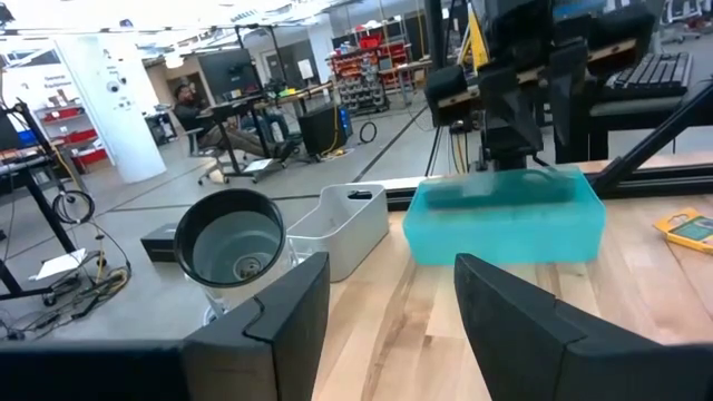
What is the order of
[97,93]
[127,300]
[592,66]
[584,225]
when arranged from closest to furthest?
[592,66]
[584,225]
[127,300]
[97,93]

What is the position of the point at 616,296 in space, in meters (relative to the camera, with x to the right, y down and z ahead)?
(0.287, 0.104, 0.400)

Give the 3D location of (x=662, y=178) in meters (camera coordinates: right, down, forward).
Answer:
(0.507, -0.042, 0.598)

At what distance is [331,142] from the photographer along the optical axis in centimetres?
412.5

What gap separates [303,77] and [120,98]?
2.100 m

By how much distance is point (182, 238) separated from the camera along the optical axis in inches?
14.19

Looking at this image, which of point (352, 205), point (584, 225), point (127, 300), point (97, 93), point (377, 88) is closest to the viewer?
point (584, 225)

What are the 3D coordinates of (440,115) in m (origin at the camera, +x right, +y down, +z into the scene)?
(0.084, -0.091, 0.373)

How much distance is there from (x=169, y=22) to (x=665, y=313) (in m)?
5.058

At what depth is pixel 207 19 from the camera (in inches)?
169.59

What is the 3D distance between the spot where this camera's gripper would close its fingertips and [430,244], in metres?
0.409

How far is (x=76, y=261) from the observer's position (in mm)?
2491

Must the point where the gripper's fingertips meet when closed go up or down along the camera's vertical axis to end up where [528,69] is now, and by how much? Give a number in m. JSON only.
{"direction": "up", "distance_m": 0.143}

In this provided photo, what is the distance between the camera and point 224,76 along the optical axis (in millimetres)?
3698

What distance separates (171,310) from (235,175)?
203.5 cm

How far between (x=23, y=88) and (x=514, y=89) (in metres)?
5.125

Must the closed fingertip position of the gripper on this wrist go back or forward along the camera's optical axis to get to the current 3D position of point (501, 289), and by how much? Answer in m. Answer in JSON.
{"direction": "back", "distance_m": 0.030}

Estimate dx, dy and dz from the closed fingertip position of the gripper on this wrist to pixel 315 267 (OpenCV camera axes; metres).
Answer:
(-0.021, -0.003, -0.016)

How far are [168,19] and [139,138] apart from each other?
1.429 meters

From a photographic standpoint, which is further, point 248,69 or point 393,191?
point 248,69

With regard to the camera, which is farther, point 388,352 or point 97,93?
point 97,93

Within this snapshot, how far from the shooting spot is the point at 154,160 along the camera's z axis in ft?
13.738

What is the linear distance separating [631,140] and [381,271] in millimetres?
730

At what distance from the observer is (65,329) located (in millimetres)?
1926

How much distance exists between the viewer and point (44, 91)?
3.824 m

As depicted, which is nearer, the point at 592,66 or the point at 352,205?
the point at 592,66

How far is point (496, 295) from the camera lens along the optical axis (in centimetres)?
7.9
